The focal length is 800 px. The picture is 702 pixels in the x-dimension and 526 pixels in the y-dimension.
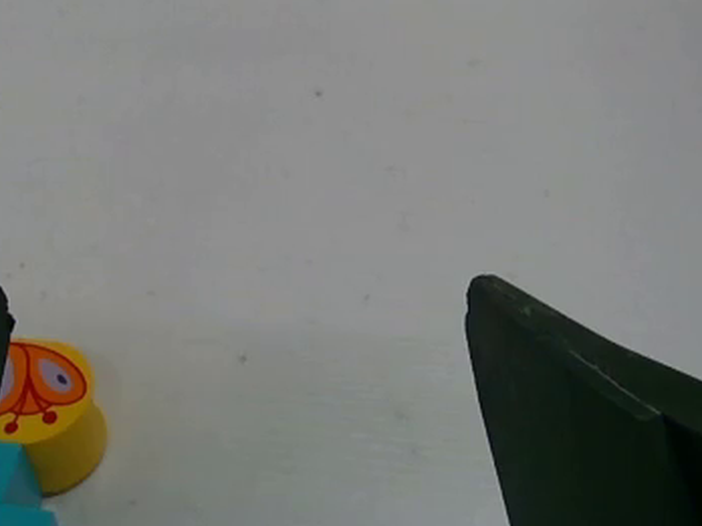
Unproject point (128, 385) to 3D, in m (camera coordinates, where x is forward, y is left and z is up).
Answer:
(0.287, 0.081, -0.045)

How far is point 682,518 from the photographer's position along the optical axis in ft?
0.257

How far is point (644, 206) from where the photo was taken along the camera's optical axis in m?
0.360

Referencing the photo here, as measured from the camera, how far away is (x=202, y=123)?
1.230ft

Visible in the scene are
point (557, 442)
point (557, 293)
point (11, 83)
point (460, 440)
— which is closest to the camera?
point (557, 442)

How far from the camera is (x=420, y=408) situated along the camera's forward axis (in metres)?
0.292

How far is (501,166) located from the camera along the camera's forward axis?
0.369 meters

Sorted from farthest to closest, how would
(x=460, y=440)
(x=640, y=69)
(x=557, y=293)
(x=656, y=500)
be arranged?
1. (x=640, y=69)
2. (x=557, y=293)
3. (x=460, y=440)
4. (x=656, y=500)

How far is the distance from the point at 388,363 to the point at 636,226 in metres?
0.129

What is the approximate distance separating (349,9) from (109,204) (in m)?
0.186

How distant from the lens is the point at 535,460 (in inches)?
4.63

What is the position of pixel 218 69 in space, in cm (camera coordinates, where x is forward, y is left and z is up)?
(40.1, 6.8, 10.0)

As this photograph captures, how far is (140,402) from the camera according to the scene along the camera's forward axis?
28.4 centimetres

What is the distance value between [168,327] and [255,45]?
18.0 cm

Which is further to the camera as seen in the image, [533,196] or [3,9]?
[3,9]

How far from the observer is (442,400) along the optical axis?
29.4cm

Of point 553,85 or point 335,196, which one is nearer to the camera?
point 335,196

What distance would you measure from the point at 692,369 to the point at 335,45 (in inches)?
9.06

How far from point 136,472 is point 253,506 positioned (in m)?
0.041

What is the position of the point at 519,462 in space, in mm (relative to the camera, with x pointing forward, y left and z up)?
(125, -25, -29)

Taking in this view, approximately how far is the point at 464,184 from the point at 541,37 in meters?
0.123

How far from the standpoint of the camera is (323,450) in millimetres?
279
